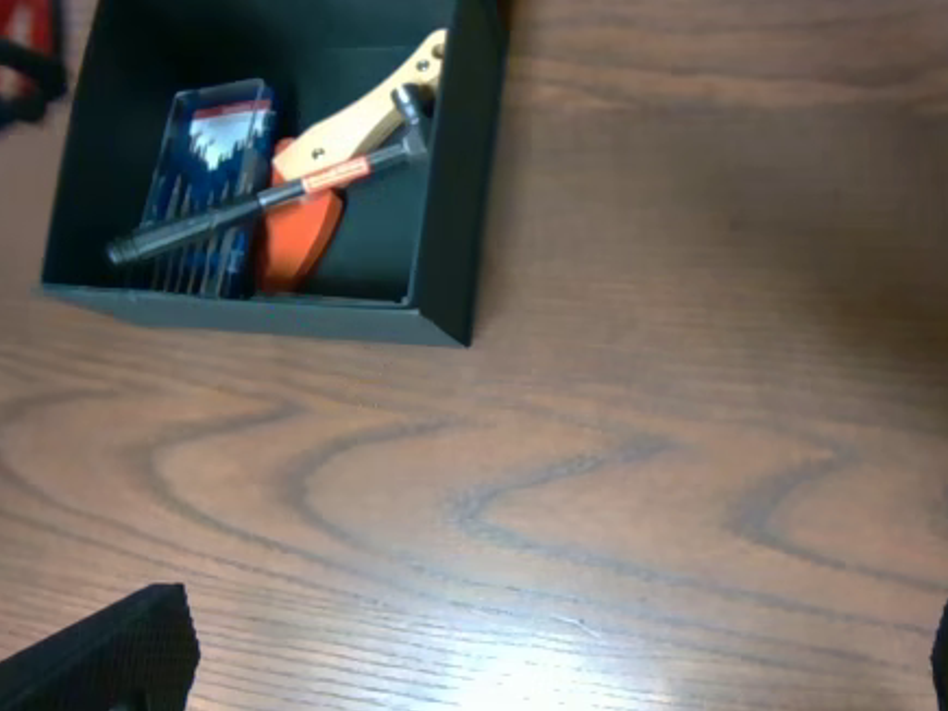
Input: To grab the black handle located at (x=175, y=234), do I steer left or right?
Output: left
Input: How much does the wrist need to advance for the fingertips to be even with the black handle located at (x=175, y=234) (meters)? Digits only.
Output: 0.30
